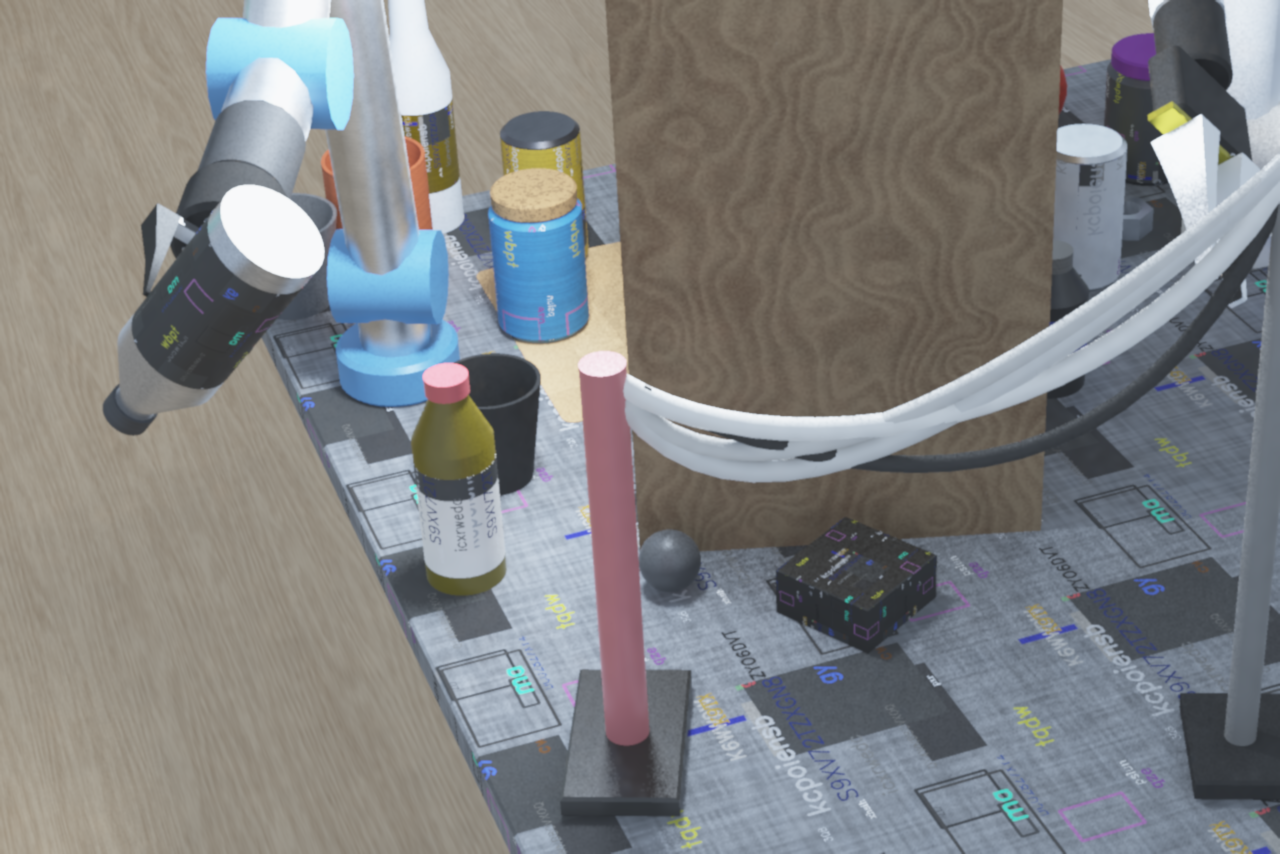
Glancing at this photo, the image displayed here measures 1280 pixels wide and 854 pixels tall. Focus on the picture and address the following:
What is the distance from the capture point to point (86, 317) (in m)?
3.392

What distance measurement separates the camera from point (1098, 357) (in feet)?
4.642

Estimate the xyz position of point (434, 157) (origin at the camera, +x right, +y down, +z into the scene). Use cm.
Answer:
(-17.4, -22.9, 215.6)

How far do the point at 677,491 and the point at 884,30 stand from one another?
0.363m

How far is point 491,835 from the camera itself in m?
2.486

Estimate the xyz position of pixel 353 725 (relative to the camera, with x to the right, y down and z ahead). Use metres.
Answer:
(-0.298, 0.310, 2.639)

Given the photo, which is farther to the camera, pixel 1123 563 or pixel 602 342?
pixel 602 342

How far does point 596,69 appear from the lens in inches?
156.36

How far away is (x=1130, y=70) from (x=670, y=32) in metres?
0.707

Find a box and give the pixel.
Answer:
[856, 584]

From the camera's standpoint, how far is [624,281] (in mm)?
1661

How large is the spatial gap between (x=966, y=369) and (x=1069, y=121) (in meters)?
0.678

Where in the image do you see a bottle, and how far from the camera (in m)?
(457,487), 1.701 m

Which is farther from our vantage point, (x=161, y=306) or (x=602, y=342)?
(x=602, y=342)

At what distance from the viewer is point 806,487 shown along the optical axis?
175.3 centimetres

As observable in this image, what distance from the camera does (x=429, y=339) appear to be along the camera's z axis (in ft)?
6.463

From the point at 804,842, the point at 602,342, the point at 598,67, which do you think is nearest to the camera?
the point at 804,842

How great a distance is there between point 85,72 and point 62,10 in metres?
0.271

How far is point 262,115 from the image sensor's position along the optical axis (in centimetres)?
157.1
